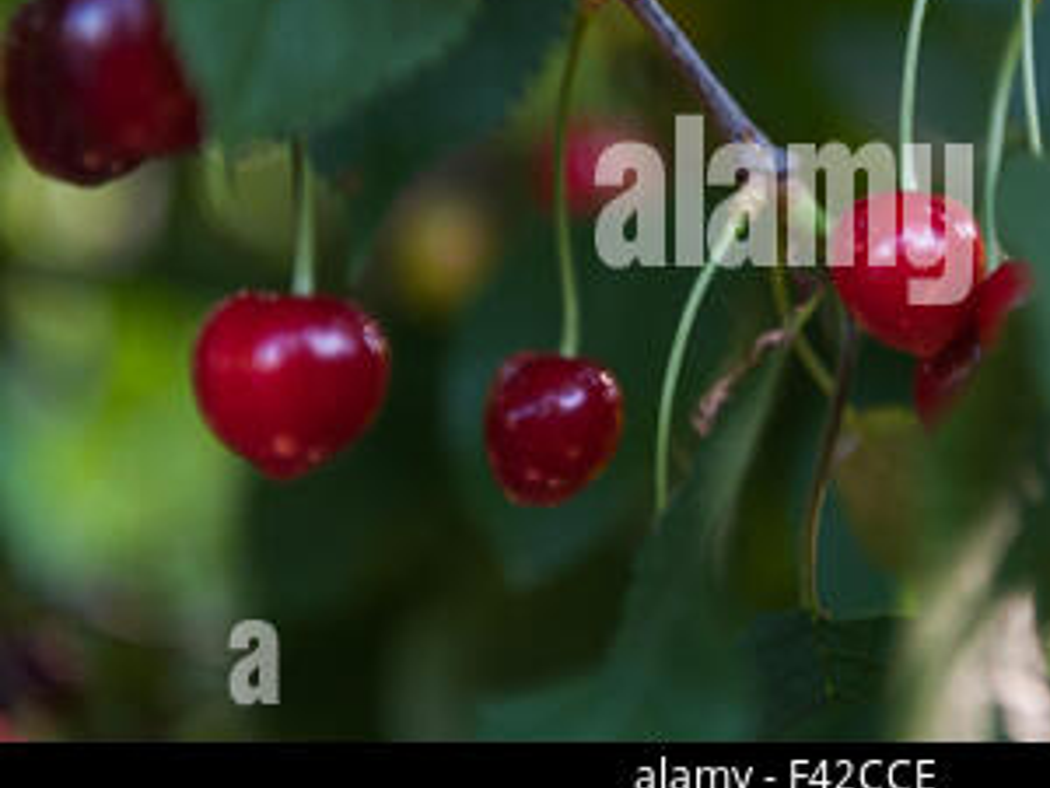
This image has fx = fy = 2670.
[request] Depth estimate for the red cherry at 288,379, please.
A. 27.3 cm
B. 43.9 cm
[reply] A. 27.3 cm
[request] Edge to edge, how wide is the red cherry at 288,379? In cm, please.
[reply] 2.0 cm
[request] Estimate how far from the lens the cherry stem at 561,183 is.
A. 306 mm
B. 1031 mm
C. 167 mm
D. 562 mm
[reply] A. 306 mm
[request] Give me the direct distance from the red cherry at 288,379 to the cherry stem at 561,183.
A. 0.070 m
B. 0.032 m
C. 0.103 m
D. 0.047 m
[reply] D. 0.047 m
